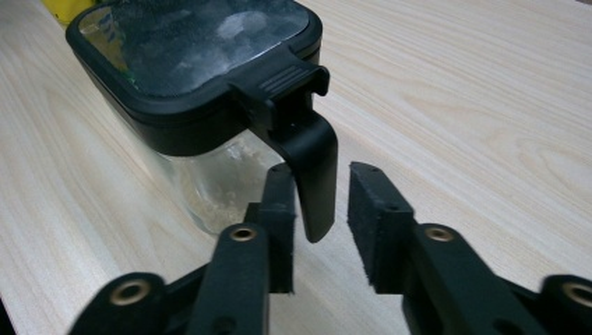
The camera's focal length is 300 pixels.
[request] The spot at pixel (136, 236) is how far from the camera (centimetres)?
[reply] 15.2
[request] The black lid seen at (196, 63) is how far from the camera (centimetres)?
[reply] 10.4
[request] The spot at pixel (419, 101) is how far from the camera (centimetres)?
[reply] 21.3
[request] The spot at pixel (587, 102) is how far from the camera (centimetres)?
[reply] 21.4
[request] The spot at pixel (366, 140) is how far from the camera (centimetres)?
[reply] 19.2
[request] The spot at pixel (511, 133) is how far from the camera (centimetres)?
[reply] 19.6
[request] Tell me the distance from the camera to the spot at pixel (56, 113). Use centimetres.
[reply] 20.4
